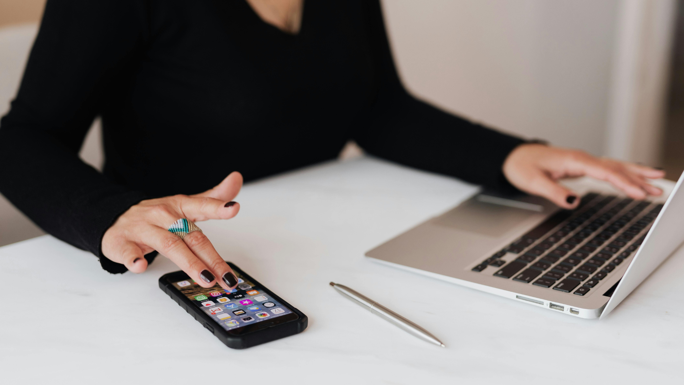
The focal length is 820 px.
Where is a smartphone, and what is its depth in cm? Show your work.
Pixel: (236, 309)
Edge pixels: (159, 286), (303, 329)
Apparent size = √((303 − 159)² + (329 − 286)²) = 150 px
Actual size ≈ 13.3 cm
Depth = focal length × actual size ÷ apparent size = 820 × 13.3 ÷ 150 = 72.7 cm
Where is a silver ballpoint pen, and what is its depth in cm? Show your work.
Pixel: (386, 314)
Edge pixels: (330, 282), (445, 347)
Apparent size = √((445 − 330)² + (347 − 282)²) = 132 px
Actual size ≈ 11.7 cm
Depth = focal length × actual size ÷ apparent size = 820 × 11.7 ÷ 132 = 72.7 cm
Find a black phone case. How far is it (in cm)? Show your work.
Pixel: (225, 333)
Edge pixels: (159, 287), (303, 331)
Apparent size = √((303 − 159)² + (331 − 287)²) = 151 px
Actual size ≈ 12.9 cm
Depth = focal length × actual size ÷ apparent size = 820 × 12.9 ÷ 151 = 70.1 cm
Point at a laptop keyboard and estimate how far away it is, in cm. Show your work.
Pixel: (577, 245)
Edge pixels: (473, 271), (662, 206)
Apparent size = √((662 − 473)² + (271 − 206)²) = 200 px
Actual size ≈ 20.8 cm
Depth = focal length × actual size ÷ apparent size = 820 × 20.8 ÷ 200 = 85.3 cm
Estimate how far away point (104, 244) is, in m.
0.781
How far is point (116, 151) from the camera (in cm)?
115.9
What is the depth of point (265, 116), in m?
1.089
